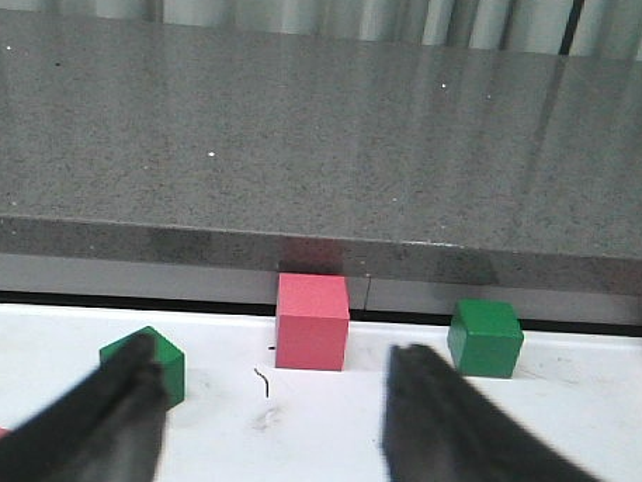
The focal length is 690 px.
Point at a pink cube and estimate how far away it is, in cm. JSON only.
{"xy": [311, 309], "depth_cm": 57.9}
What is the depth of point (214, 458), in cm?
51.5
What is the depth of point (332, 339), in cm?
58.4
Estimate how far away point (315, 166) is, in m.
0.732
